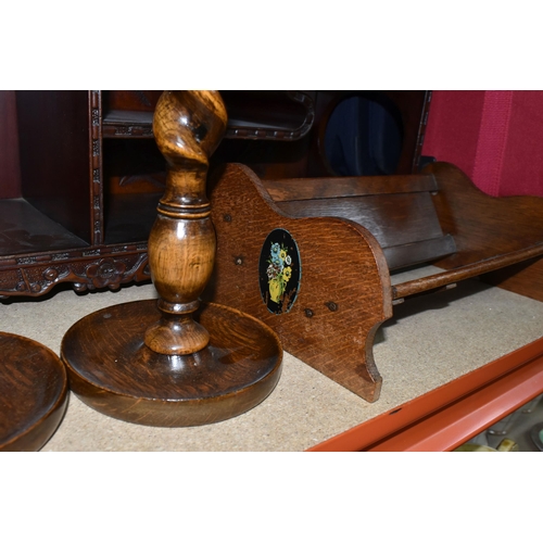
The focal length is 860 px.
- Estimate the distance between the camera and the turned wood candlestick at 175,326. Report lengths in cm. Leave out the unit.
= 53.8
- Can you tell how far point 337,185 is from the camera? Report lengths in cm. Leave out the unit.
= 69.2
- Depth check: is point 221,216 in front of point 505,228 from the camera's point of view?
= Yes
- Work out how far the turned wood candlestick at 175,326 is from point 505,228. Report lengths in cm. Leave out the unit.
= 34.8
